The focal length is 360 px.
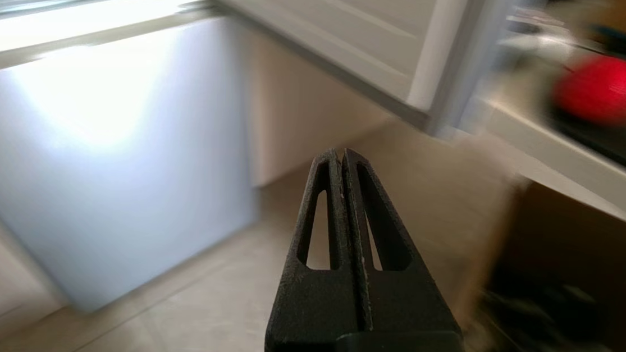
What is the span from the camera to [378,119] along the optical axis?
1.63 meters

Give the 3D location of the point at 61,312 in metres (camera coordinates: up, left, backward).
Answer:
(-0.411, 0.755, -1.076)

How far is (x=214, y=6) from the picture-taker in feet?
2.50

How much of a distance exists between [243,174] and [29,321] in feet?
2.44

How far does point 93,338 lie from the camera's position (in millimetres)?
1037

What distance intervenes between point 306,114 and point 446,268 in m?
0.73

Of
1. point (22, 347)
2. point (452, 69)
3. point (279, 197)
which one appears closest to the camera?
point (452, 69)

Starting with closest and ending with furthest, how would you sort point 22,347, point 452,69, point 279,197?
point 452,69 < point 22,347 < point 279,197

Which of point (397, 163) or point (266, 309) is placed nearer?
point (266, 309)

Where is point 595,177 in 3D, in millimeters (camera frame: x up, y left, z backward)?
(-1, -341, -438)

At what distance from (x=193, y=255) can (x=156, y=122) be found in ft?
1.77

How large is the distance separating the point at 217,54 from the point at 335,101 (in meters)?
0.60

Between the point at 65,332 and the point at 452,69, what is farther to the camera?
the point at 65,332

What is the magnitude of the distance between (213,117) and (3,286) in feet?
2.23

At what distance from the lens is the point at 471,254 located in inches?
52.19

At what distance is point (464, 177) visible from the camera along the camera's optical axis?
1584 mm

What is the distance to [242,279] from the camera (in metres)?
1.19

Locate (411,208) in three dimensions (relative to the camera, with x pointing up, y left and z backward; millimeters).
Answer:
(-128, -391, -1460)

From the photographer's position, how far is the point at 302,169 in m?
1.50

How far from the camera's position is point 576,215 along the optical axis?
1028 mm

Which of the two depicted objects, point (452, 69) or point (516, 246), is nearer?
point (452, 69)

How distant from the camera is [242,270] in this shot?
1.21 meters

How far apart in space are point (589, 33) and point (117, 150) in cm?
97.2
